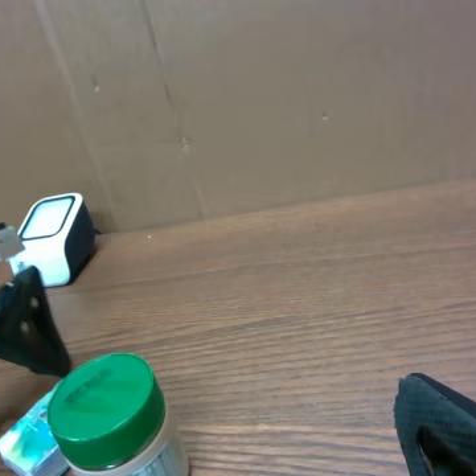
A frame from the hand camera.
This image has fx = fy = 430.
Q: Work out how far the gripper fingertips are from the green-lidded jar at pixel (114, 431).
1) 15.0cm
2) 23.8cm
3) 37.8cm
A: 1
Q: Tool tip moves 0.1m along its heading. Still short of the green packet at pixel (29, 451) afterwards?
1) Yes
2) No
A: 1
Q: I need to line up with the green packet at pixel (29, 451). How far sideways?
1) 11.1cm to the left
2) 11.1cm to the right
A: 1
